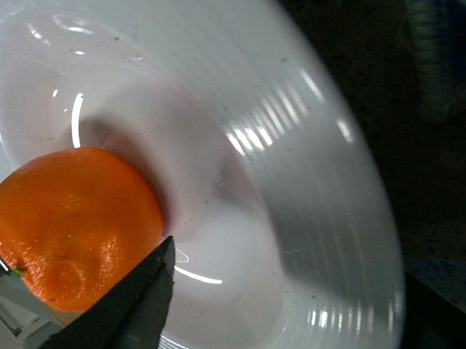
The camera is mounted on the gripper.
To bring the tool in line with the plate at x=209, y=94, nudge it left.
For the jaws to point directly at the plate, the camera frame direction is up.
The horizontal and vertical correction to target the orange is 64 mm left and 3 mm up.
Moving straight along its axis, the tool tip reaches the level of the orange after 10 mm.
